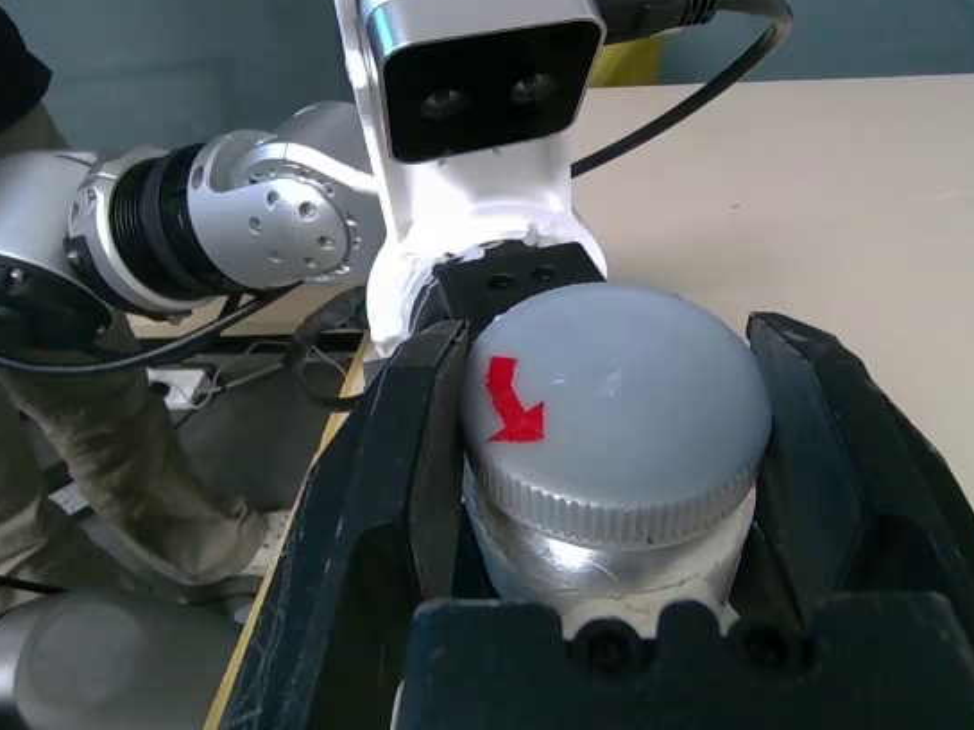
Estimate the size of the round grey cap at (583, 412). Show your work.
Real span ~ 4.8 cm
Edge pixels: (465, 398), (769, 434)
Span in the image = sqrt((769 - 465)**2 + (434 - 398)**2) = 306 px
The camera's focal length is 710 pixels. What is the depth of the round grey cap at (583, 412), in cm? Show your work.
Distance = focal length * real span / span in the image = 710 * 4.8 / 306 = 11.1 cm
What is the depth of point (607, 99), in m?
0.680
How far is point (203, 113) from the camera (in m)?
1.316
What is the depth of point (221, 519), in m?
1.025
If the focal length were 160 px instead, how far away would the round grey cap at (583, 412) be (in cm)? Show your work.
Distance = focal length * real span / span in the image = 160 * 4.8 / 306 = 2.5 cm
